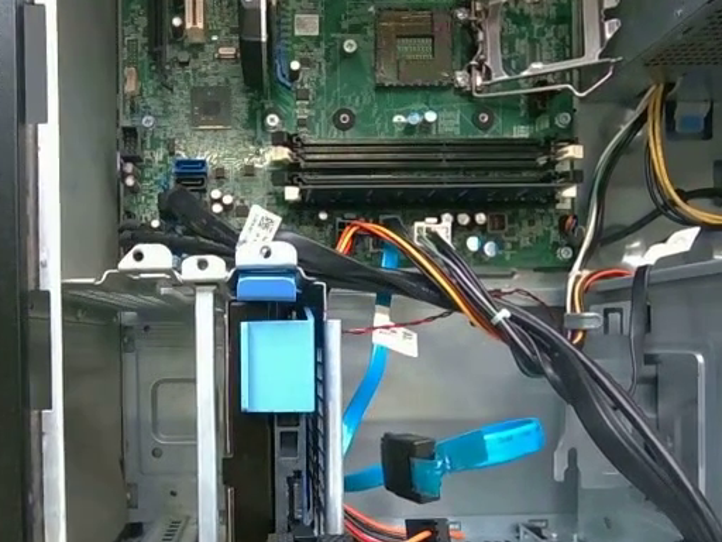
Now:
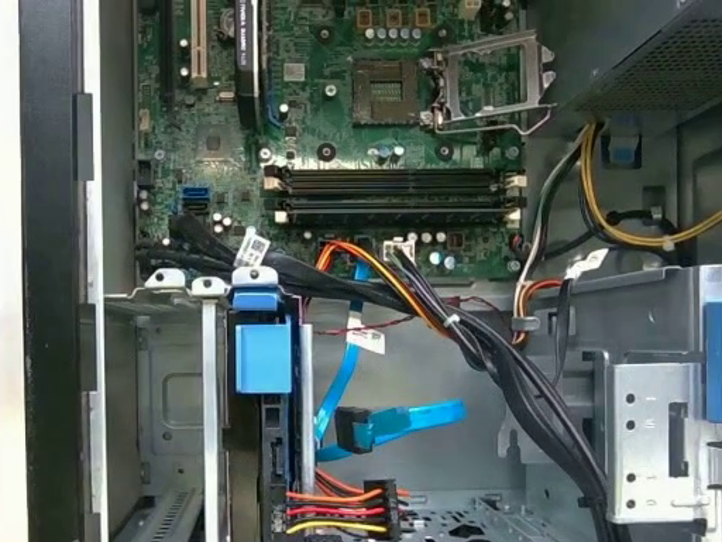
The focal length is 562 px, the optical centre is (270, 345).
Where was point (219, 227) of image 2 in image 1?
[218, 207]
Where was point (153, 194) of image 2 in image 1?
[139, 167]
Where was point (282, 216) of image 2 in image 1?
[293, 192]
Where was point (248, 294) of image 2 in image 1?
[258, 278]
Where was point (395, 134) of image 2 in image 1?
[425, 98]
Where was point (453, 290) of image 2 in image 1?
[492, 281]
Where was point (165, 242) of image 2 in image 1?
[154, 224]
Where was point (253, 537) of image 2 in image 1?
out of view
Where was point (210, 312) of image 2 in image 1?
[207, 302]
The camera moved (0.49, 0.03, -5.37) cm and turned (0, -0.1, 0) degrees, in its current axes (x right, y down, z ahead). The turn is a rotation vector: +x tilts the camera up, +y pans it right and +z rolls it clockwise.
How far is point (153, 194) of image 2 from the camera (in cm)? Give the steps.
Match in image 1: (139, 167)
Lens distortion: small
Without the rotation = (139, 167) rotated by (0, 0.1, 0) degrees = (140, 167)
Shift in y = 167 - 194 = -27 px
Pixels from centre = 167 - 345 = -178 px
Depth = (focal length · move down - pixels from centre · move ahead) / shift = (562 · 0.03 - (-178) · (-5.37)) / (-27) = (16.86 - 955.86) / (-27) = -939 / (-27) = 34.8 cm
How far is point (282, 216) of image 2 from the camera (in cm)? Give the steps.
Match in image 1: (293, 192)
Lens distortion: small
Without the rotation = (293, 192) rotated by (0, 0.1, 0) degrees = (294, 192)
Shift in y = 192 - 216 = -24 px
Pixels from centre = 192 - 345 = -153 px
Depth = (focal length · move down - pixels from centre · move ahead) / shift = (562 · 0.03 - (-153) · (-5.37)) / (-24) = (16.86 - 821.61) / (-24) = -804.75 / (-24) = 33.5 cm
